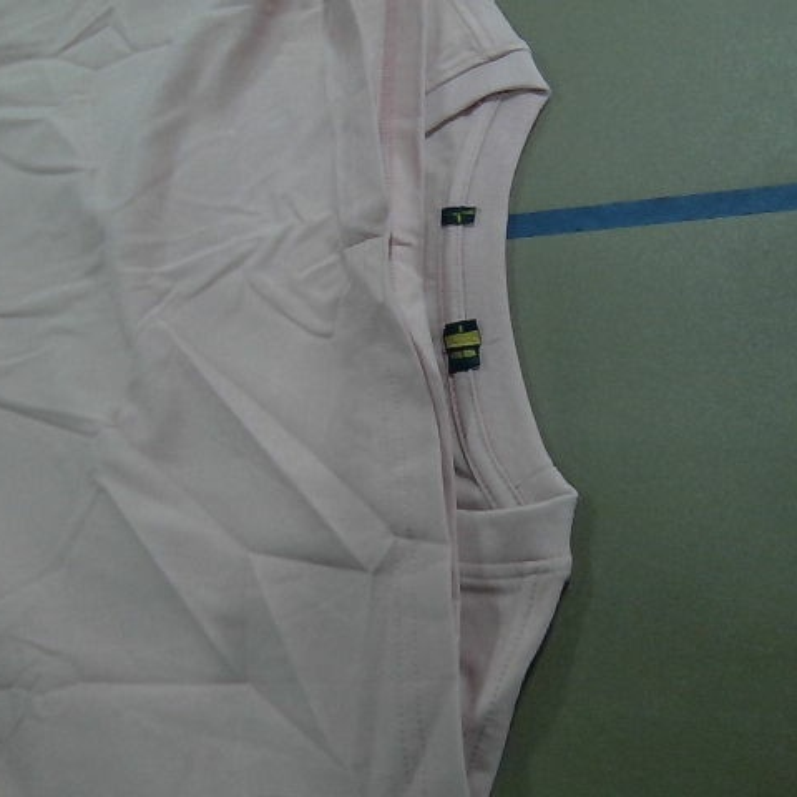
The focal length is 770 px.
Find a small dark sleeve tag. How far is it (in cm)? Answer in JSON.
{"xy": [462, 339], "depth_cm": 26.1}
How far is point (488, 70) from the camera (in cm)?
29.6
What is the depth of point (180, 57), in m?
0.342
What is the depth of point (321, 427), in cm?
26.4
